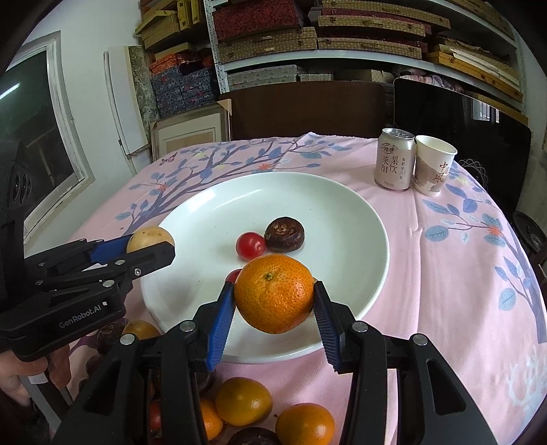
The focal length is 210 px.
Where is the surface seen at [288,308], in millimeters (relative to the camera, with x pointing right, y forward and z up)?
(7, 100, -38)

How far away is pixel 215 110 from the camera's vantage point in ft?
3.317

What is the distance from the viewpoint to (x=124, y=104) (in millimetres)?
933

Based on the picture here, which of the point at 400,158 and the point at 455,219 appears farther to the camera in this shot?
the point at 400,158

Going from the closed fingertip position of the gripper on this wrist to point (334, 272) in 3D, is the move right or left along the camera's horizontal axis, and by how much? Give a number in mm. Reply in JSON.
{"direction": "right", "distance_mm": 55}

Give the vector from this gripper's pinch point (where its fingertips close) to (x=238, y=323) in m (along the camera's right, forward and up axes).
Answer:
(-0.032, 0.036, -0.039)

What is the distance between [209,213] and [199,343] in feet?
0.745

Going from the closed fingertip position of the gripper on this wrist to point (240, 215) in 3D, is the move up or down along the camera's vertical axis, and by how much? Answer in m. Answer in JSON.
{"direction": "up", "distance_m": 0.060}

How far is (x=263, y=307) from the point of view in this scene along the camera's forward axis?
0.329 ft

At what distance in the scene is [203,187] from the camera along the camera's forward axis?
0.370 meters

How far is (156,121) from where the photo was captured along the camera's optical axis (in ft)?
3.866

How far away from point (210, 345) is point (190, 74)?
4.958ft

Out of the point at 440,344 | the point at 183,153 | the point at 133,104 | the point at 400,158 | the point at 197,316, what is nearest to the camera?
the point at 197,316

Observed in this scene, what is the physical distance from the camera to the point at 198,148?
554 mm

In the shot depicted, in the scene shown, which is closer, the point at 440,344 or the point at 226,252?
the point at 440,344

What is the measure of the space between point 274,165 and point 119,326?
36.7 cm

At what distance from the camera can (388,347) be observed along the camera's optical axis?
67mm

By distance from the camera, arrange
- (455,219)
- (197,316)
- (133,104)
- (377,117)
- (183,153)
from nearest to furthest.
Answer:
(197,316)
(455,219)
(183,153)
(377,117)
(133,104)

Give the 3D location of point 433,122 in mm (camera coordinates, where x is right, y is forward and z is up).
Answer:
(734, 663, 513)

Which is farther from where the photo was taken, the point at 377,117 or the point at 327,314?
the point at 377,117

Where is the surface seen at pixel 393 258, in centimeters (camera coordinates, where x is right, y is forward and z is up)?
(12.6, 19.8, -2.7)

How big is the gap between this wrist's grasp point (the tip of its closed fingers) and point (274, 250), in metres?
0.087

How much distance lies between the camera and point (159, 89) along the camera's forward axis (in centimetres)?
108.7

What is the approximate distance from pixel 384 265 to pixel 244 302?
118mm

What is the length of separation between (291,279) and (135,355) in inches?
3.19

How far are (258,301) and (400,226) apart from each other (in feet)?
0.705

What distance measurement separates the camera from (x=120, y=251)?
14.6 centimetres
